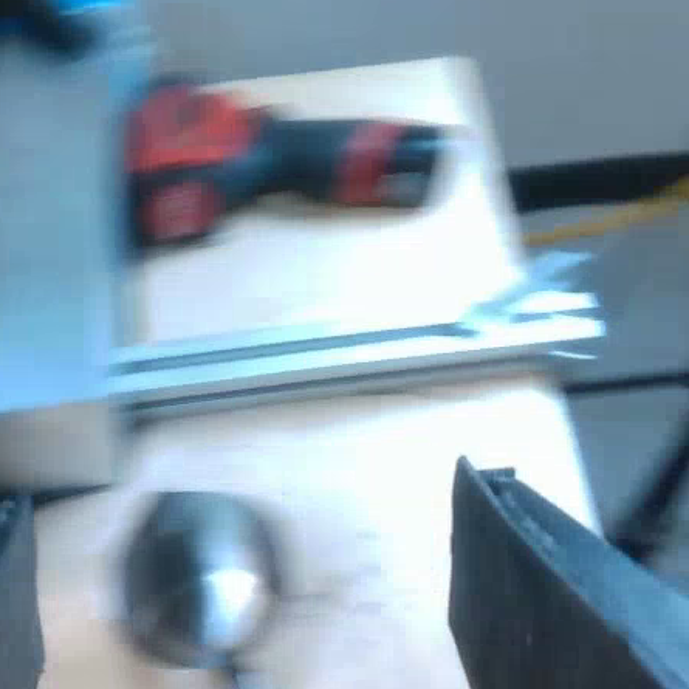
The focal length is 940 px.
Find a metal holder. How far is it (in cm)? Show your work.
Location: (192, 579)
Endpoints: (125, 601), (275, 607)
Apparent size = sqrt((275 - 125)^2 + (607 - 601)^2) = 150 px
Physical size: about 5.7 cm
Distance = focal length * physical size / apparent size = 940 * 5.7 / 150 = 35.7 cm
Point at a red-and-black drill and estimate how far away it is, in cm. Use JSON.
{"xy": [277, 161], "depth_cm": 56.6}
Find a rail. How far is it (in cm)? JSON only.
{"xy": [363, 347], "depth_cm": 48.9}
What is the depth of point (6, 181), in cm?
51.6
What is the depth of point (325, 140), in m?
0.557
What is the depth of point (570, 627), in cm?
8.7
